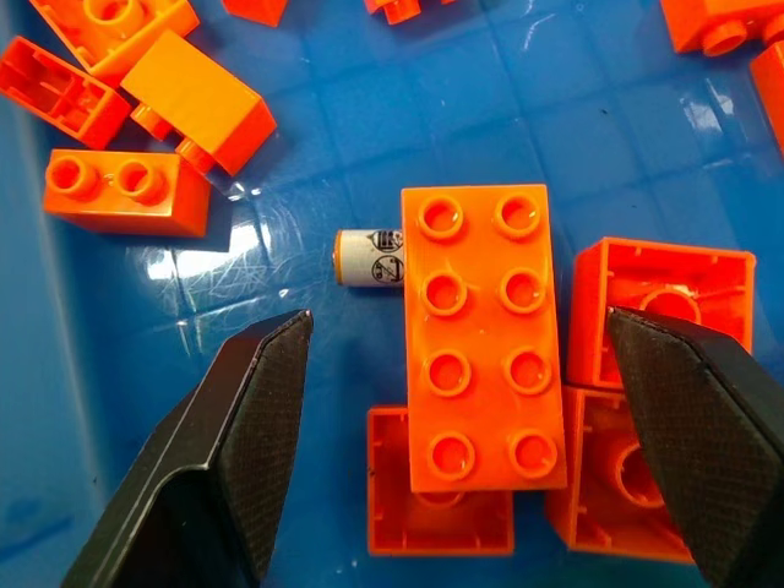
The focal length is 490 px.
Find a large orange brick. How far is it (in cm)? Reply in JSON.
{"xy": [475, 335], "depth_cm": 9.4}
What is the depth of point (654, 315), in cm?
8.9
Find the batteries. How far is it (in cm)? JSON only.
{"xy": [368, 257], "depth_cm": 11.3}
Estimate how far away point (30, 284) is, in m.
0.119
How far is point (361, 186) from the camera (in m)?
0.129
